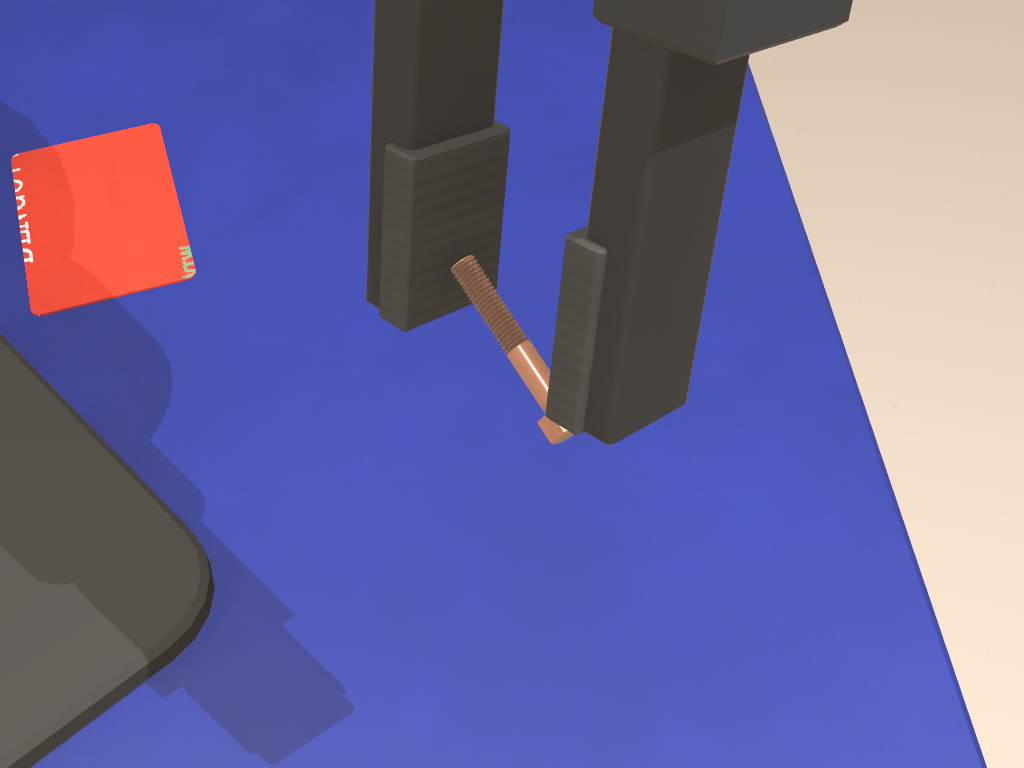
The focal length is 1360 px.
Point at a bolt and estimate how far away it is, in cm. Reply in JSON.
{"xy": [509, 339], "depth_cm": 23.5}
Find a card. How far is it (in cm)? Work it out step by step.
Position in the image: (99, 219)
Edges: (21, 236), (177, 198)
Size in the image = √((177 - 21)² + (236 - 198)²) = 161 px
Real size ≈ 5.4 cm
Distance from the camera = focal length × real size / size in the image = 1360 × 5.4 / 161 = 45.6 cm
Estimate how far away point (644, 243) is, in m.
0.195
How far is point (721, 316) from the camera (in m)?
0.429
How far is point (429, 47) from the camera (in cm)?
21.6
